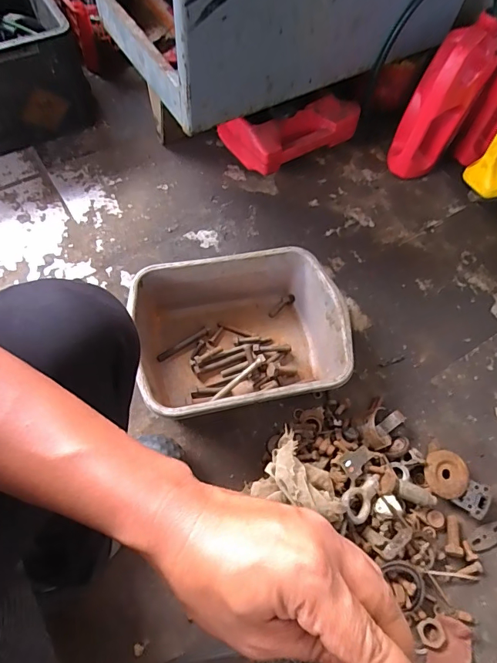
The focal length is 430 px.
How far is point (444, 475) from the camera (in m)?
0.681
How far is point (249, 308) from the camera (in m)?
0.685
